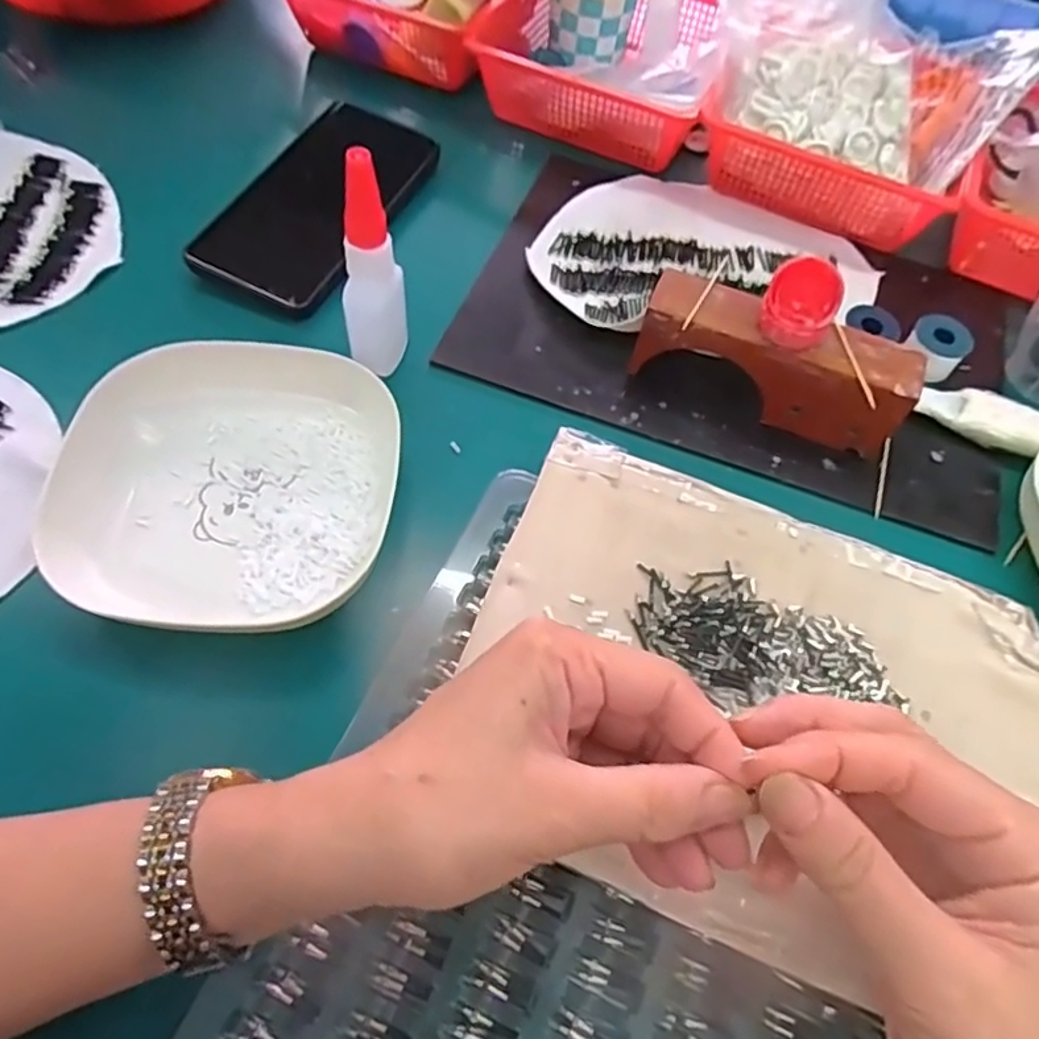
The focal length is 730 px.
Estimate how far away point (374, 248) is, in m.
0.330
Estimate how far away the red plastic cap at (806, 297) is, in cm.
33.8
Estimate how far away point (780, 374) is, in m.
0.353
